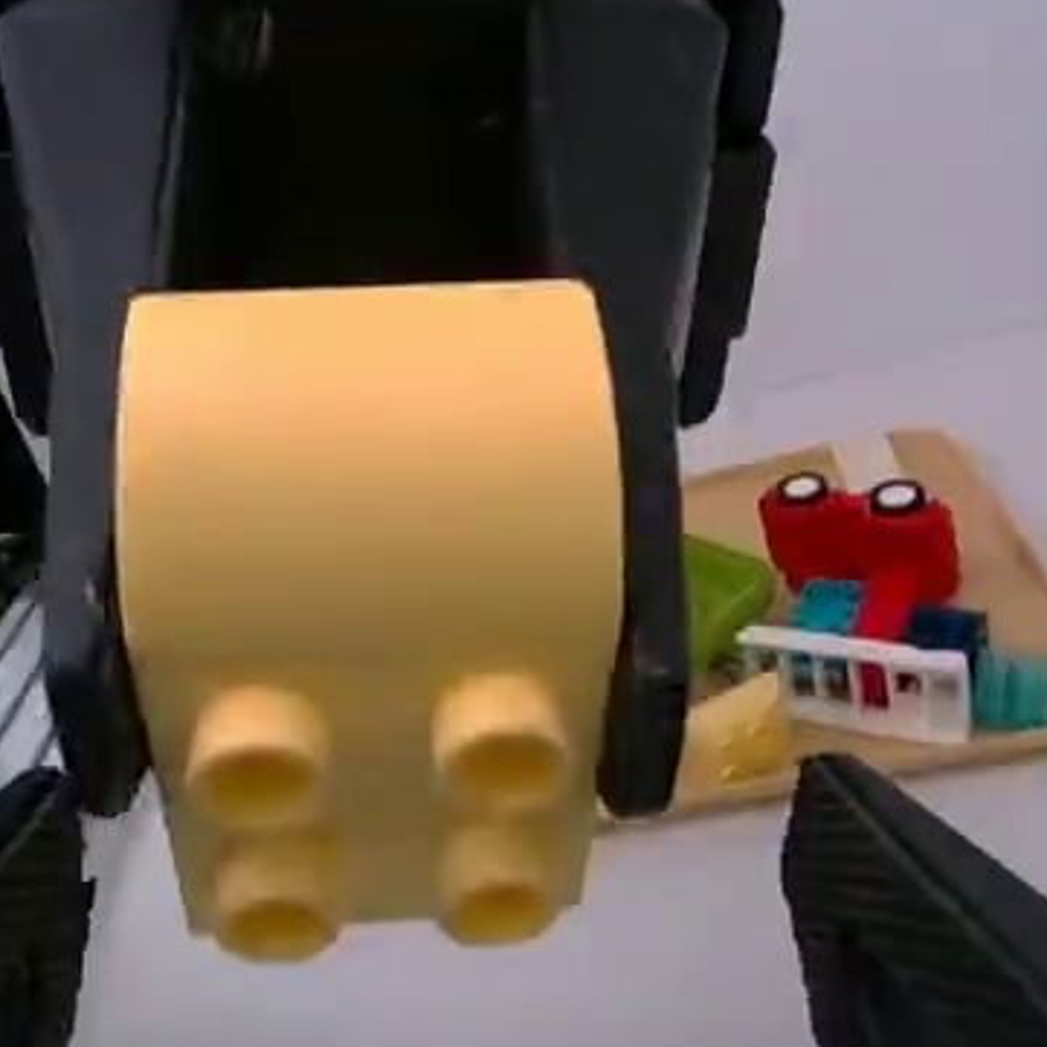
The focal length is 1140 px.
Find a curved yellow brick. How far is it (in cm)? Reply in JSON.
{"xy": [375, 465], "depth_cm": 7.2}
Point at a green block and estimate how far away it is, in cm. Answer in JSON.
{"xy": [720, 596], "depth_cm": 55.8}
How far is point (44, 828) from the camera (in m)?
0.09
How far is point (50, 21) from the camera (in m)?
0.11
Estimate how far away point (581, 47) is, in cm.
11.2
